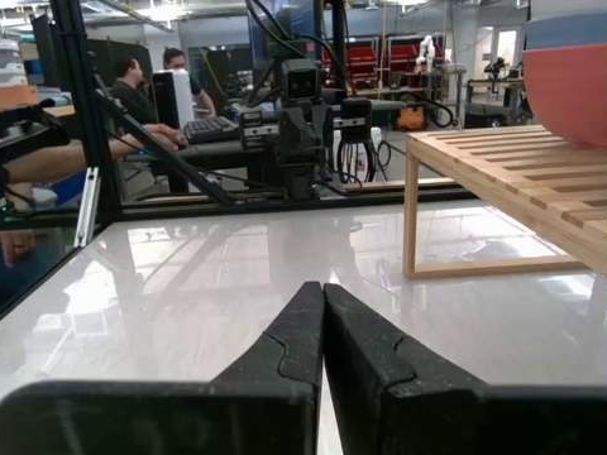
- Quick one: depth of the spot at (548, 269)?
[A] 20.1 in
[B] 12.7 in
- A
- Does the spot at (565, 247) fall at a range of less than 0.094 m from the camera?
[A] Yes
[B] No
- B
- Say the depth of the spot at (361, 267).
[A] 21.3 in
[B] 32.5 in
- A
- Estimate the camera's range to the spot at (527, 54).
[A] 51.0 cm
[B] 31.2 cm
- B
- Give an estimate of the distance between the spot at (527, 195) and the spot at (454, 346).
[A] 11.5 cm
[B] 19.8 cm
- B
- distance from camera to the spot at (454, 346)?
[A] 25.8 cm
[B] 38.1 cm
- B
